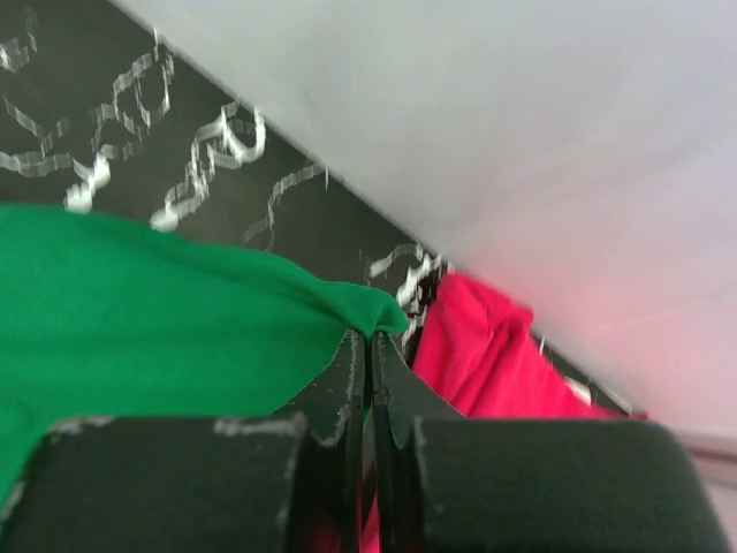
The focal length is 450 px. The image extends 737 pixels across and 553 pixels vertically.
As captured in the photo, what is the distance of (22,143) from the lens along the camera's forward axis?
18.3 cm

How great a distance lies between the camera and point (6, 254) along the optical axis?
0.18 metres

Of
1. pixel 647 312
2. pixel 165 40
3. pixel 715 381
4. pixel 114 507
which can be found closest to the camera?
pixel 114 507

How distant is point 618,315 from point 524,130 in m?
0.14

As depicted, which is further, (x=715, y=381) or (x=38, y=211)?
(x=715, y=381)

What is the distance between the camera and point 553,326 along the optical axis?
31.0 centimetres

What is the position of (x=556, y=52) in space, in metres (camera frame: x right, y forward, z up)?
(0.060, 0.146, 0.075)

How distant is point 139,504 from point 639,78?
171 millimetres

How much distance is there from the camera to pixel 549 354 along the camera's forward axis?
0.33m

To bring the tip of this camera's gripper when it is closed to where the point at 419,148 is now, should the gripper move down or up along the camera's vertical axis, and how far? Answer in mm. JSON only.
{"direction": "up", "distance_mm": 82}

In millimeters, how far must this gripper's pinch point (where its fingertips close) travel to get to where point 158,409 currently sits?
95

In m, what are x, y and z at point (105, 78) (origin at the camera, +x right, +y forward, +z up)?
(-0.121, 0.202, 0.092)

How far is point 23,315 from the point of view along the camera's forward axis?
17.7 centimetres

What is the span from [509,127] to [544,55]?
0.113 feet

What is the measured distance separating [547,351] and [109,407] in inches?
11.07

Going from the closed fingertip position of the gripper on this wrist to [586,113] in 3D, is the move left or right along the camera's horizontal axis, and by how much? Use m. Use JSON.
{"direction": "right", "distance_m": 0.079}

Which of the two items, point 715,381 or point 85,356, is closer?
point 85,356

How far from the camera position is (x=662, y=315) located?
246 mm

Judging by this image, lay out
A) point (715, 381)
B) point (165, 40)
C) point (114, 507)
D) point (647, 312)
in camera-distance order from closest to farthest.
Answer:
1. point (114, 507)
2. point (165, 40)
3. point (647, 312)
4. point (715, 381)

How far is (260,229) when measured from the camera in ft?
0.76

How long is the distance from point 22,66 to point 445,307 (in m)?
0.23

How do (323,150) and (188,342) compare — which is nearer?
(188,342)

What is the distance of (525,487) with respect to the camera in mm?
31

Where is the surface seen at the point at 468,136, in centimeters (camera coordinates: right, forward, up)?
(4.1, 19.4, 6.3)

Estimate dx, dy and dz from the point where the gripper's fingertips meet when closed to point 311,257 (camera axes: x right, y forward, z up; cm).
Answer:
(-3.1, 9.5, 3.2)

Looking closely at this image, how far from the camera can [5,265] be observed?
0.588 ft

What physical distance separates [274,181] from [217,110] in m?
0.04
